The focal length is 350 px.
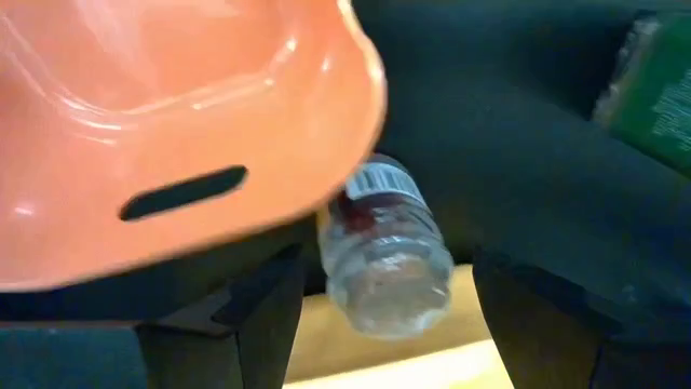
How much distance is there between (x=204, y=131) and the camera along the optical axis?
111mm

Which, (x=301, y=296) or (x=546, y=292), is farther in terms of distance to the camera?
(x=301, y=296)

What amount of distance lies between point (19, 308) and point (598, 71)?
0.888 ft

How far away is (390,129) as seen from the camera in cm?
13.6

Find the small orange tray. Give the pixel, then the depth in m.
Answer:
(162, 108), 0.115 m

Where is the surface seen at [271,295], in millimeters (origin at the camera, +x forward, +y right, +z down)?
(74, -16, 20)

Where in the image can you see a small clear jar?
(384, 243)

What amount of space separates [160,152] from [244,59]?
0.129 ft

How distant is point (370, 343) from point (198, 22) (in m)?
0.13

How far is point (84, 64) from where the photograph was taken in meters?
0.10

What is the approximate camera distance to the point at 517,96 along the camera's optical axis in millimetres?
135

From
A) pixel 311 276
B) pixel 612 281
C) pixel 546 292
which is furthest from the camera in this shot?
pixel 612 281

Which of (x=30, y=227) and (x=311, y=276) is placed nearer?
(x=30, y=227)

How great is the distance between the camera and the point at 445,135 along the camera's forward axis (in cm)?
14.1

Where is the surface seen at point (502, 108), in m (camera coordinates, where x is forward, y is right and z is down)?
(0.137, 0.060, -0.035)

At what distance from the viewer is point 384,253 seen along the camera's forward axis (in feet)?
0.32

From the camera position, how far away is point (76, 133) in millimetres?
110

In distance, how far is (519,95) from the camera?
0.13 m
